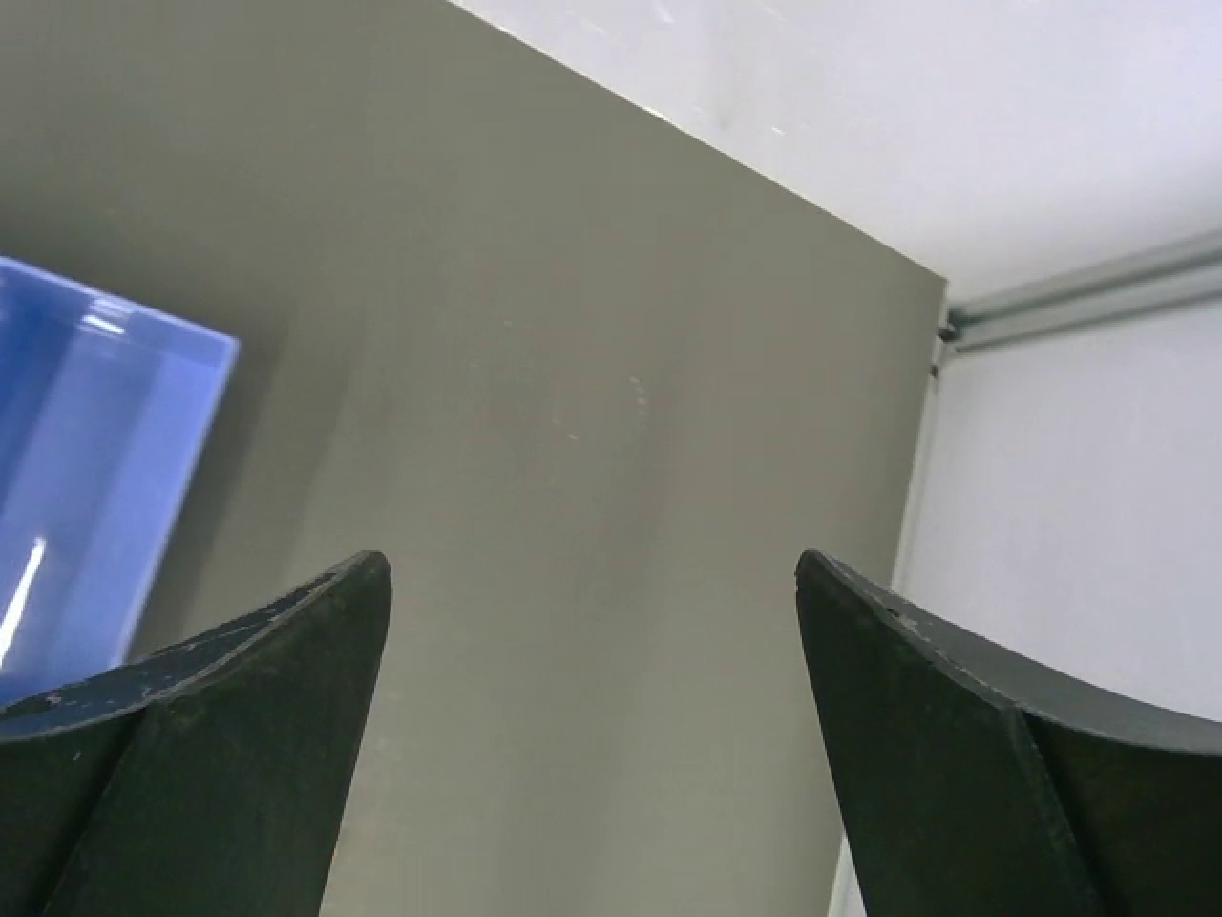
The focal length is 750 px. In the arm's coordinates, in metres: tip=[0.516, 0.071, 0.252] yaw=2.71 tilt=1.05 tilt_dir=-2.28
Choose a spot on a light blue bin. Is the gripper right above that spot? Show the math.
Light blue bin: pixel (111, 383)
Spot straight below the gripper: (391, 555)
Error right in the picture: about -0.116 m
Error up in the picture: about 0.071 m
Picture right, in the arm's axes = (cos(yaw), sin(yaw)) = (cos(2.71), sin(2.71)) = (-0.908, 0.418)
Picture up, in the arm's axes = (-sin(yaw), cos(yaw)) = (-0.418, -0.908)
Move = error right * picture right + error up * picture up = -0.116 * (-0.908, 0.418) + 0.071 * (-0.418, -0.908) = (0.076, -0.113) m
Goal = tip + move = (0.516, 0.071) + (0.076, -0.113) = (0.592, -0.042) m
Length of the move = sqrt(0.076^2 + (-0.113)^2) = 0.136 m
Lined up (within 0.02 m)? 0.136 >= 0.02, so no
